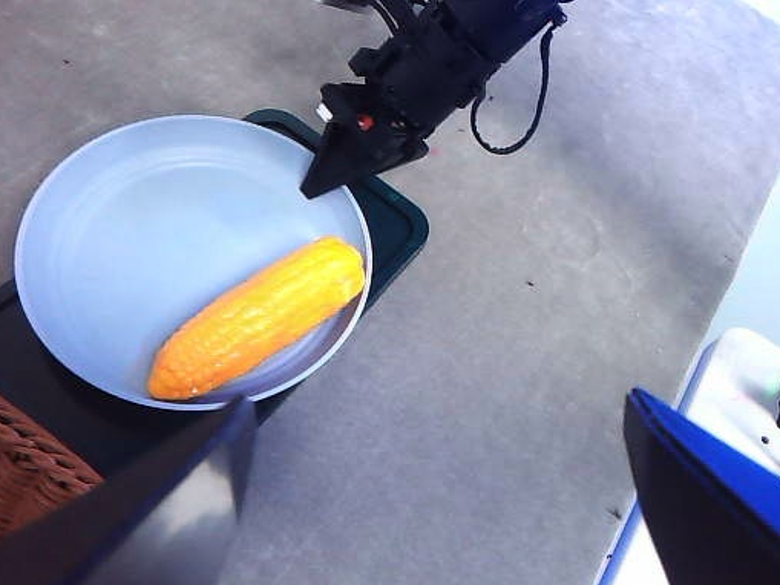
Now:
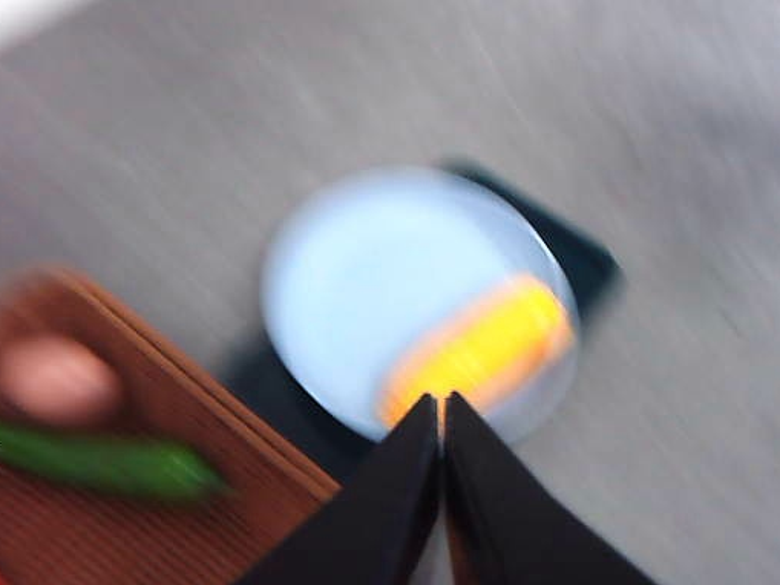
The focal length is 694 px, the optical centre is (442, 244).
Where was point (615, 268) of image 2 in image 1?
[422, 225]
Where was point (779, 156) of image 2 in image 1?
[588, 123]
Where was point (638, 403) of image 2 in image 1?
[434, 363]
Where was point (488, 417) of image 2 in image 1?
[273, 380]
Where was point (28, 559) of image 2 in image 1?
out of view
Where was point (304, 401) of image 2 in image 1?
[56, 364]
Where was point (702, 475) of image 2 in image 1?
[490, 434]
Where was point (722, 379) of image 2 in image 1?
[517, 339]
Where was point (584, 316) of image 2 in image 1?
[387, 273]
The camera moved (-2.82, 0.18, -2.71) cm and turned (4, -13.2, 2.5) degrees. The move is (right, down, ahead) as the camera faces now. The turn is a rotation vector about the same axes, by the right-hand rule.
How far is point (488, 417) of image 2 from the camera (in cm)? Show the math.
Match in image 1: (273, 380)
Lens distortion: small
Without the rotation = (273, 380) rotated by (-4, 13.2, -2.5) degrees = (442, 430)
Shift in x = 442 − 488 = -46 px
Pixels from centre = 442 − 442 = 0 px
Depth = (focal length × move right − pixels from centre × move ahead) / shift = (694 × (-2.82) − 0 × (-2.71)) / (-46) = (-1957.08 − 0) / (-46) = -1957.08 / (-46) = 42.5 cm
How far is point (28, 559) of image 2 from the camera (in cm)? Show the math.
Match in image 1: out of view, so can't triangulate
Estimated depth ≈ 37.6 cm
